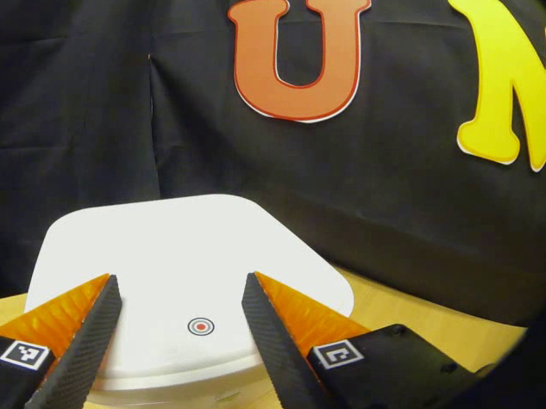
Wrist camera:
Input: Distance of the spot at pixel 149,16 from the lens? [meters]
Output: Close to 0.524 m.
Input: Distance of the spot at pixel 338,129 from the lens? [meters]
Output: Close to 0.439 m.
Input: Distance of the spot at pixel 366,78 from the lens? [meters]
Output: Close to 0.381 m.
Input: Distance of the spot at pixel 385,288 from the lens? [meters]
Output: Close to 0.545 m.
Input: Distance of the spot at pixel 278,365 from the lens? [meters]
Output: Close to 0.095 m.
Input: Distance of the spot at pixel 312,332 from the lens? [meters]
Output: Close to 0.102 m.
